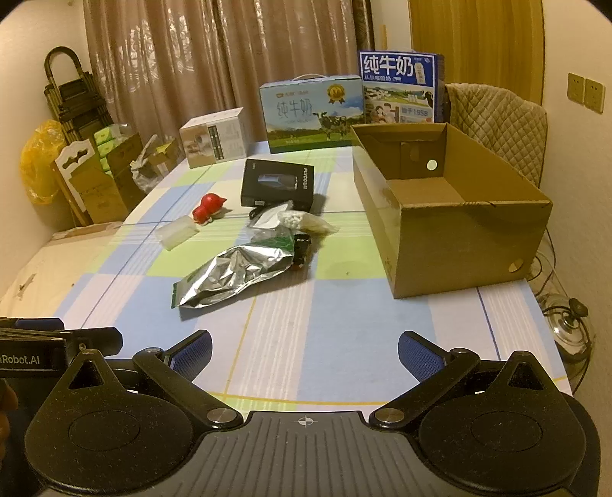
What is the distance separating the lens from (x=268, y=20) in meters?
1.15

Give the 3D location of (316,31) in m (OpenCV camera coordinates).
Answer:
(0.065, -1.266, 1.173)

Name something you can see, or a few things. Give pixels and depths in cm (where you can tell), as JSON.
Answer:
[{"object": "red toy", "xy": [209, 207], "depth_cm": 53.1}, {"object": "clear plastic case", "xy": [178, 231]}, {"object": "white box", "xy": [214, 138], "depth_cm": 72.7}, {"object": "crumpled silver foil bag", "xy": [237, 275], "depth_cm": 37.0}, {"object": "open brown cardboard box", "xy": [471, 229], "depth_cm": 27.4}, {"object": "black product box", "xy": [277, 185], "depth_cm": 48.0}]

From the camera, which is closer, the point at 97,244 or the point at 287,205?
the point at 287,205

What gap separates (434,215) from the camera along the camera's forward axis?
0.869 ft

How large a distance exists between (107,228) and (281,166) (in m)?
1.16

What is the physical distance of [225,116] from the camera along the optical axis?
28.11 inches

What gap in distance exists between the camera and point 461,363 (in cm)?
7.6

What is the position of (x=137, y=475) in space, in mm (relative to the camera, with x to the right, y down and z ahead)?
(-30, 37, 34)

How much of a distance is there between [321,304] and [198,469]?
0.32 meters

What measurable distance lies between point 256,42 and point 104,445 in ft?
5.90

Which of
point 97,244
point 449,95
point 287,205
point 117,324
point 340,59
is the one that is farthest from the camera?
point 340,59

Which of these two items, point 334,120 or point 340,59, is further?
point 340,59

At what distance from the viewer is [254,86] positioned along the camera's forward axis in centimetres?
144.8

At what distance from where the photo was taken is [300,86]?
25.22 inches

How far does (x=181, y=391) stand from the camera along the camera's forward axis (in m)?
0.07

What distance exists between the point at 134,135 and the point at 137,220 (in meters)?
1.03

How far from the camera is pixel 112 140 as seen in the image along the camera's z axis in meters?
1.22
